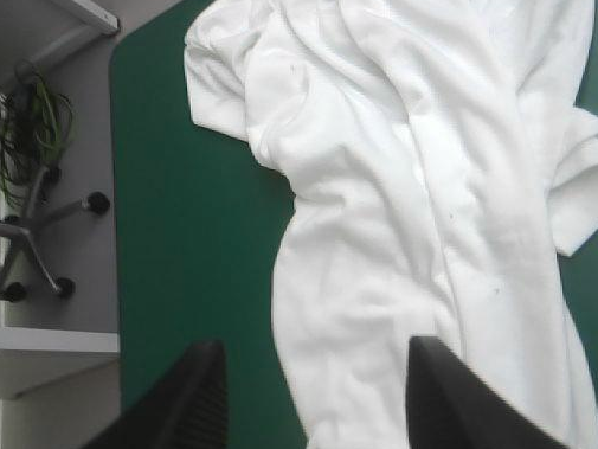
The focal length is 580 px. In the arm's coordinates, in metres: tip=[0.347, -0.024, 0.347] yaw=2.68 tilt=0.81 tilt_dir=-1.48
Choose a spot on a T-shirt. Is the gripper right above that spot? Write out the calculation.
T-shirt: pixel (436, 185)
Where the gripper would land: (535, 392)
Gap right in the picture ≈ -0.043 m
Gap up in the picture ≈ 0.134 m
Picture right, in the arm's axes = (cos(yaw), sin(yaw)) = (cos(2.68), sin(2.68)) = (-0.895, 0.445)
Picture up, in the arm's axes = (-sin(yaw), cos(yaw)) = (-0.445, -0.895)
Move = gap right × picture right + gap up × picture up = -0.043 × (-0.895, 0.445) + 0.134 × (-0.445, -0.895) = (-0.021, -0.139) m
Target = tip + move = (0.347, -0.024) + (-0.021, -0.139) = (0.326, -0.163) m
Distance to move = √((-0.021)² + (-0.139)²) = 0.141 m
Lined up (within 0.02 m)? 0.141 ≥ 0.02, so no
